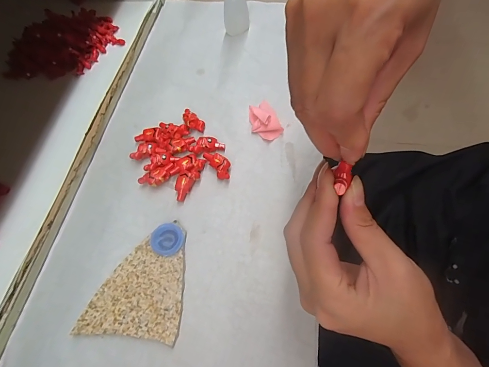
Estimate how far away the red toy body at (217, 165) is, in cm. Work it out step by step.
Opposite edges: (209, 152), (227, 179)
Physical size: about 3.4 cm
Apparent size = sqrt((227 - 209)^2 + (179 - 152)^2) = 32 px
Focal length: about 290 px
Depth = focal length * physical size / apparent size = 290 * 3.4 / 32 = 30.8 cm
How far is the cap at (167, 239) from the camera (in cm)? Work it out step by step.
Opposite edges: (149, 239), (185, 239)
Physical size: about 3.3 cm
Apparent size = 185 - 149 = 36 px
Depth = focal length * physical size / apparent size = 290 * 3.3 / 36 = 26.6 cm
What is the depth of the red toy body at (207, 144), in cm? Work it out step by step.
Opposite edges: (189, 149), (224, 144)
Physical size: about 3.9 cm
Apparent size = sqrt((224 - 189)^2 + (149 - 144)^2) = 35 px
Depth = focal length * physical size / apparent size = 290 * 3.9 / 35 = 32.3 cm
